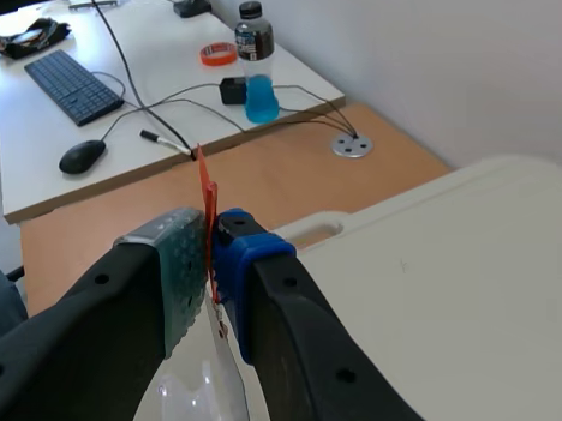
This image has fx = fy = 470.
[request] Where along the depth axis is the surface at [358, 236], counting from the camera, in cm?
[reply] Approximately 41.0cm
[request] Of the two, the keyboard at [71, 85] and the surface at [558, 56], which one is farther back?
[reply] The keyboard at [71, 85]
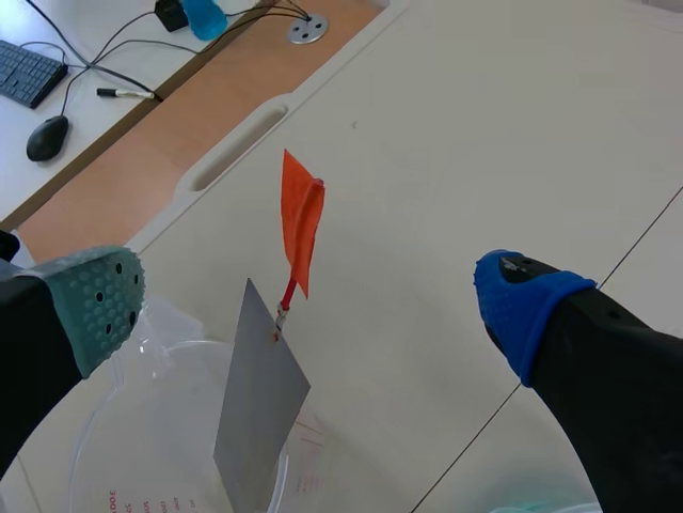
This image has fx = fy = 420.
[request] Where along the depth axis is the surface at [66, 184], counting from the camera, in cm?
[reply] Approximately 71.5cm
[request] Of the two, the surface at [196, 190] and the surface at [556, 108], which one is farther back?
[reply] The surface at [196, 190]
